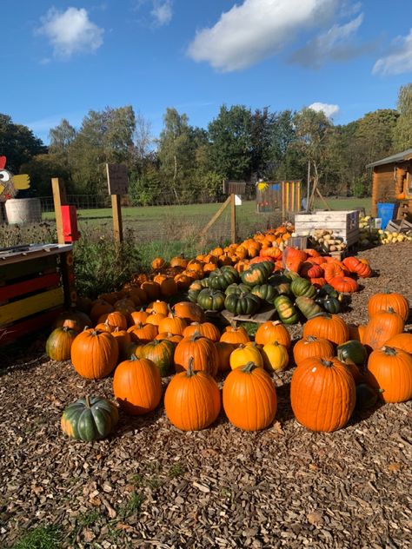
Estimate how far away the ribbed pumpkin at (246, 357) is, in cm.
340.8
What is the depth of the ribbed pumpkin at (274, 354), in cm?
355.5
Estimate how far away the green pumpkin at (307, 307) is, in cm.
492.6
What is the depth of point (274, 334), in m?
3.883
